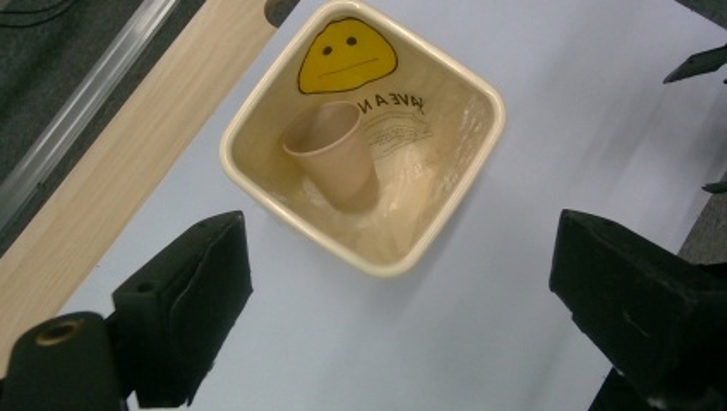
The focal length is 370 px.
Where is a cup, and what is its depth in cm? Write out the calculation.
Position in the image: (343, 184)
Edges: (316, 107), (342, 210)
Span in pixels = sqrt((342 - 316)^2 + (210 - 107)^2) = 106 px
Real span: about 10.4 cm
Depth = focal length * real span / span in pixels = 370 * 10.4 / 106 = 36.3 cm
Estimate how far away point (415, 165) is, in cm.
38.6
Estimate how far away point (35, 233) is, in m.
0.411
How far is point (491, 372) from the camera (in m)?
0.375
